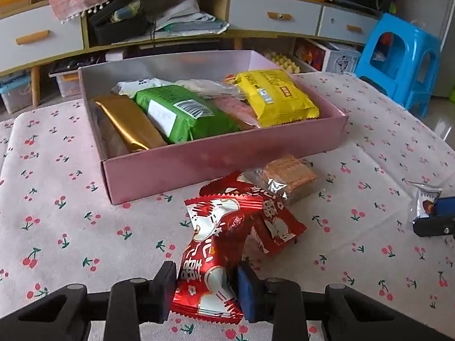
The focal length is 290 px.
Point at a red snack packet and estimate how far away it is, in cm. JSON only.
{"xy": [221, 220], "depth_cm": 15.4}
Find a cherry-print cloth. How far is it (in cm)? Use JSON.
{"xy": [7, 216], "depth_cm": 20.3}
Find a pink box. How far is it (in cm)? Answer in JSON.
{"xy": [138, 175], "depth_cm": 20.6}
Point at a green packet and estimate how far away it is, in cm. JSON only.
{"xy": [183, 116], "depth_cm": 23.0}
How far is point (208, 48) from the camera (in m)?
1.053
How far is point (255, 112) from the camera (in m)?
0.270
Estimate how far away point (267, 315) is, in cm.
9.8
